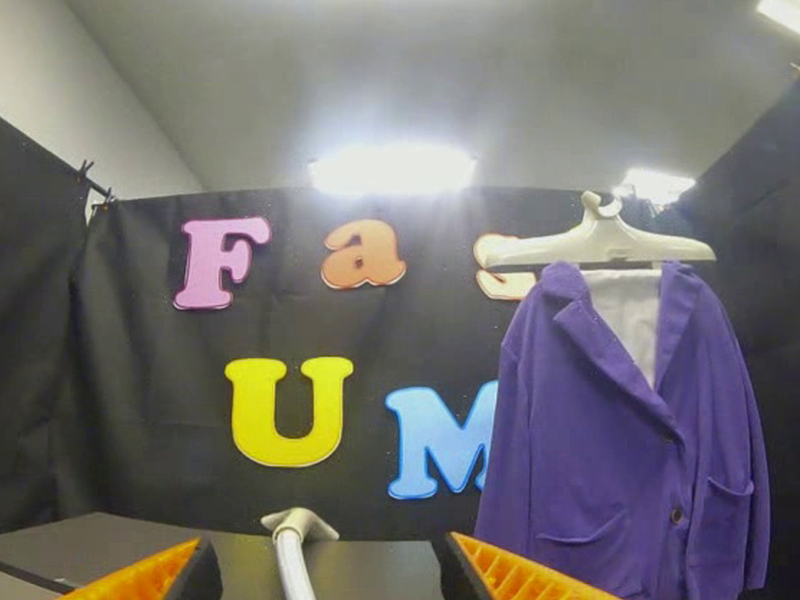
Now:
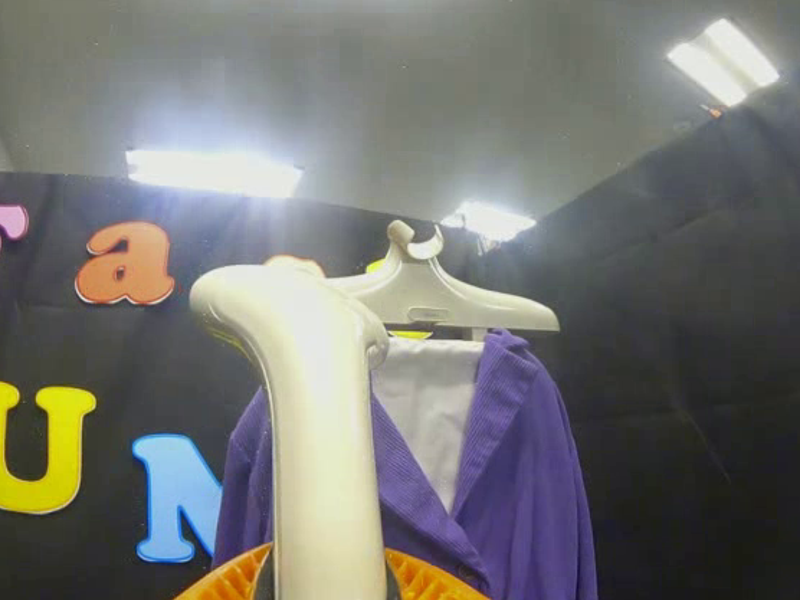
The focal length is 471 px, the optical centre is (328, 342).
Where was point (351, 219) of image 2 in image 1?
[536, 198]
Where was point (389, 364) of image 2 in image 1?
[598, 287]
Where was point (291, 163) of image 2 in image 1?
[466, 155]
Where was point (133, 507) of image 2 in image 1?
[386, 451]
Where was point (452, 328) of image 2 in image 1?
[638, 262]
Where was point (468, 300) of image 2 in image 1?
[645, 241]
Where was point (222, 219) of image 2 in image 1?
[432, 210]
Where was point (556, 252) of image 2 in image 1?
[714, 207]
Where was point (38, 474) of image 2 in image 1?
[304, 431]
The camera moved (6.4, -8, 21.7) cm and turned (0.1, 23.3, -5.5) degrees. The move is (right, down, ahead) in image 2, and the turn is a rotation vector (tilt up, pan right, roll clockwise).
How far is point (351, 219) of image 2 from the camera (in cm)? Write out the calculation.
In image 1: (536, 198)
Lens distortion: too large to triangulate
Depth ≈ 133.3 cm
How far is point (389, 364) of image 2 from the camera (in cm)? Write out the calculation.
In image 1: (598, 287)
Lens distortion: too large to triangulate
Depth ≈ 44.5 cm
